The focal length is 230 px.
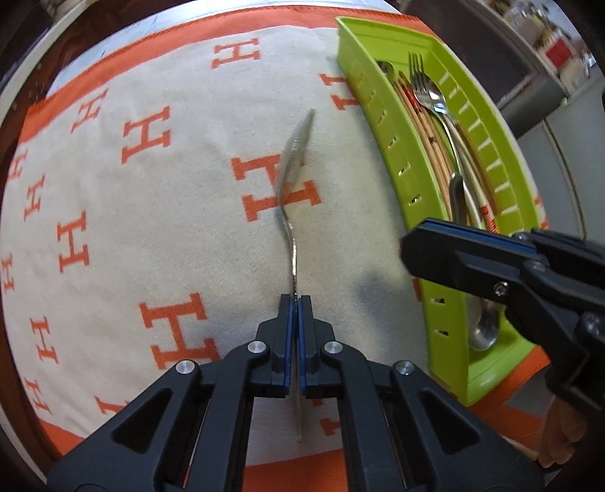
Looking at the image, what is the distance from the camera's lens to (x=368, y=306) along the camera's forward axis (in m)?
0.13

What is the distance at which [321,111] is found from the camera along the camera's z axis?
151 millimetres

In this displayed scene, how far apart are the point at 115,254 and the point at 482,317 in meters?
0.25

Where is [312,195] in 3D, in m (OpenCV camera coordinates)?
(0.009, -0.026, 0.138)

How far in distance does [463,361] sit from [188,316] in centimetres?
15.5

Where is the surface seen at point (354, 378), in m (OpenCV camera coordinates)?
(0.018, 0.043, 0.061)

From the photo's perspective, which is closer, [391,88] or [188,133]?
[391,88]

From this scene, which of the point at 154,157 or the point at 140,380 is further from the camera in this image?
the point at 154,157

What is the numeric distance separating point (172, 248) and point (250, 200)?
56 millimetres

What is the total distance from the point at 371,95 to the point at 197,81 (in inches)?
5.53

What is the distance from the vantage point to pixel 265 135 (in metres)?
0.14

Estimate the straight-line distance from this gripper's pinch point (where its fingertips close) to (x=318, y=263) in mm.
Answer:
24

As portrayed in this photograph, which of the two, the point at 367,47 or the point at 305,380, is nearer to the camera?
the point at 305,380

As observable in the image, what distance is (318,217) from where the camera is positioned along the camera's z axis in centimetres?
13.6

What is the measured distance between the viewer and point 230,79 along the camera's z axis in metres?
0.15

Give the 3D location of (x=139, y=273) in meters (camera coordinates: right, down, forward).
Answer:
(-0.098, 0.022, 0.121)

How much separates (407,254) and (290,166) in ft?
0.30

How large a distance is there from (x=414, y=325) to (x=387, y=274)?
0.04m

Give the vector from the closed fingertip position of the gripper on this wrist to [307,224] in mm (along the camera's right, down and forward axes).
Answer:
(7, -43, 4)

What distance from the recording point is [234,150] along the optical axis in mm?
140

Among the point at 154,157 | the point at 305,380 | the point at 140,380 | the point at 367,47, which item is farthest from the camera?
the point at 367,47

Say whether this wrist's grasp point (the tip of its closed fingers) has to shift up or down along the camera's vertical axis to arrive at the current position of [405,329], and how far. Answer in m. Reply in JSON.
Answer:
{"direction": "down", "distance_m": 0.022}

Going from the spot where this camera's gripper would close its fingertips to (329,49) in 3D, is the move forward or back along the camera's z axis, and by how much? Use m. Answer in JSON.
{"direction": "forward", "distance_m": 0.039}

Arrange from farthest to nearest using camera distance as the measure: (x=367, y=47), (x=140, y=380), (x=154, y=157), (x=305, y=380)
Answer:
1. (x=367, y=47)
2. (x=154, y=157)
3. (x=140, y=380)
4. (x=305, y=380)

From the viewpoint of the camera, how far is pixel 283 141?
0.472 feet

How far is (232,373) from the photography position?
63 mm

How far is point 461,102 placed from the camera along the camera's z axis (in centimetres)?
14.7
